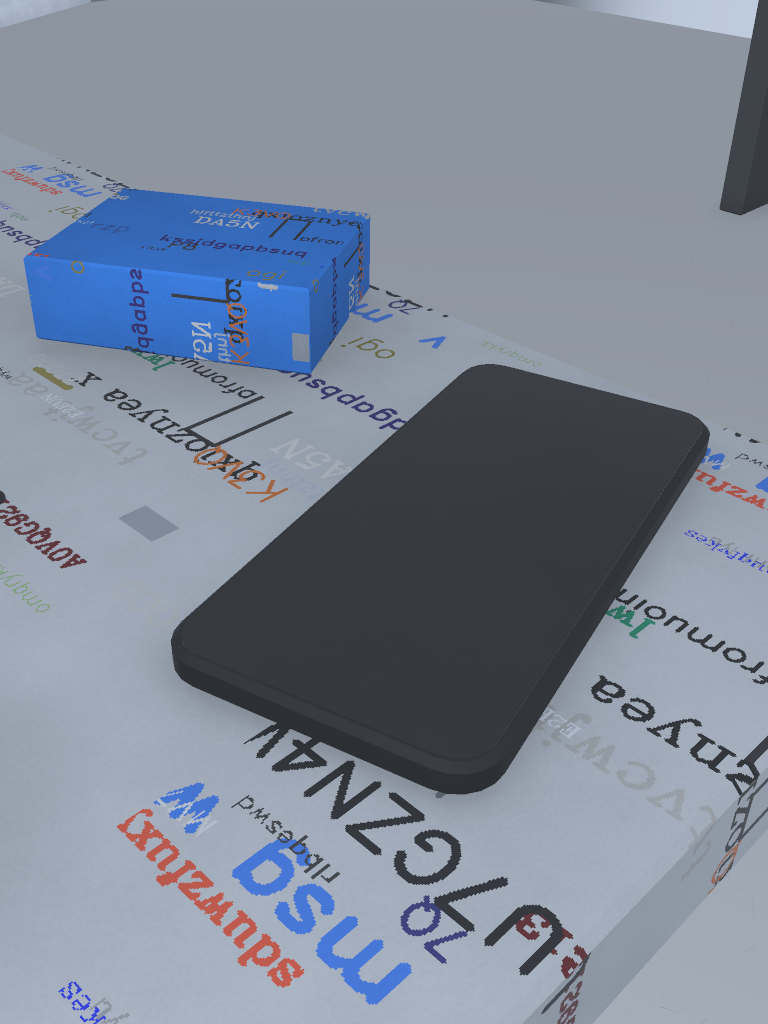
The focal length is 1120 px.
farther of the phone near (448, 576) and the box near (202, 279): The box
direct distance the phone near (448, 576)–the box near (202, 279): 0.4 ft
estimated depth of the point at (234, 47): 13.9 ft
farther target (the point at (388, 274), the point at (231, 265)): The point at (388, 274)
sensor-to-point at (630, 272) distance: 8.0 ft
camera distance the point at (513, 2) minus the point at (330, 333): 15.8 ft
estimated 3D distance, the point at (513, 2) to the point at (231, 265): 17.7 ft
